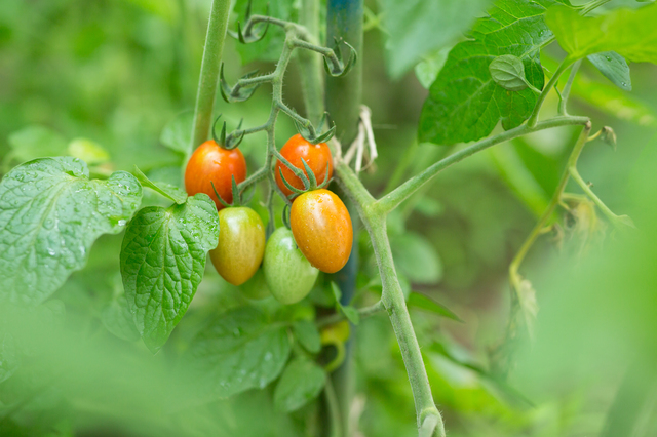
In the real world, how wide is the green unripe tomato near 238,244? I need it in centimetres. A rough figure will do. Answer in a sentence.
My estimate is 2 cm.
In the real world, how wide is the cluster of tomatoes? I need it in centimetres. A rough figure will do. Answer in a sentence.
My estimate is 7 cm.
In the real world, how wide is the green leaf near 166,263? I need it in centimetres. A rough figure will do. Answer in a sentence.
My estimate is 3 cm.
Planning a pinch grasp: is the orange tomato near 321,229 narrower than the 4 cm finger gap? Return a boolean.
true
If you measured straight from the thick green stem near 392,295 to the orange tomato near 321,229 with a ruler, what would you get? I need it in centimetres. A rough figure will do. Tell me briefly.
Somewhere around 4 cm.
